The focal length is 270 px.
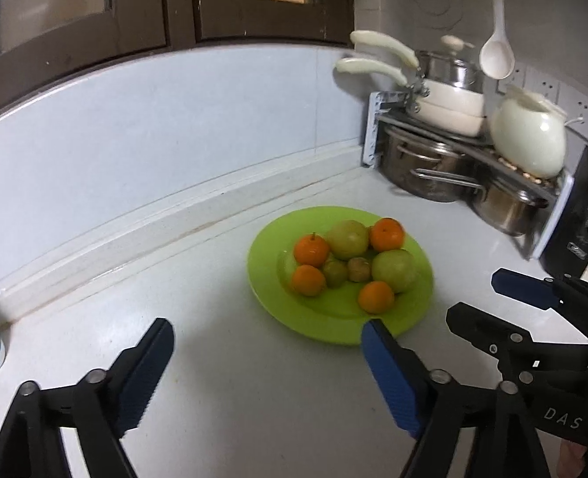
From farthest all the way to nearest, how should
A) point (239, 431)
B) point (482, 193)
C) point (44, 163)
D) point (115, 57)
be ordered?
point (482, 193), point (115, 57), point (44, 163), point (239, 431)

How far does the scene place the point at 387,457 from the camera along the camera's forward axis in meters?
0.155

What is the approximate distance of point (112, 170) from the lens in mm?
262

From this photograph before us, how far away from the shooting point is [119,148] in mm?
255

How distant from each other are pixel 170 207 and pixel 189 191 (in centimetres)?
3.5

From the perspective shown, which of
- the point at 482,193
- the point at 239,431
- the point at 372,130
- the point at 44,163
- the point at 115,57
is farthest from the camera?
the point at 372,130

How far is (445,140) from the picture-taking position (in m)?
0.384

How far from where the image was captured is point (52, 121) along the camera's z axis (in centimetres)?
18.0

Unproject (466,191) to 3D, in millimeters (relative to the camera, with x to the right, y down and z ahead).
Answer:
(359, -100, 472)

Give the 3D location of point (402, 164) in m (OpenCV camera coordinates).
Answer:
(0.202, -0.137, 0.459)

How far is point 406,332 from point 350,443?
127mm

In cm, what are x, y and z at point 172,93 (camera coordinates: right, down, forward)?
(-14.1, -17.6, 26.6)

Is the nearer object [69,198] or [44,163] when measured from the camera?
[44,163]

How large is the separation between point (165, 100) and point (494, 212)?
551 millimetres

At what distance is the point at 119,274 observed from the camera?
0.300 m

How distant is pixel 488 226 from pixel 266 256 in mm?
414

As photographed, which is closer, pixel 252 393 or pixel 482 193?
pixel 252 393

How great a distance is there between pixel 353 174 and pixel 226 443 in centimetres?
50.1

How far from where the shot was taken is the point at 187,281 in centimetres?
29.9

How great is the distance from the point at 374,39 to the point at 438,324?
41.4 centimetres

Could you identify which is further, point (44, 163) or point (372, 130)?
point (372, 130)

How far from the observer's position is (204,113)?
309mm

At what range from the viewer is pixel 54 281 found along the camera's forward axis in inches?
9.69
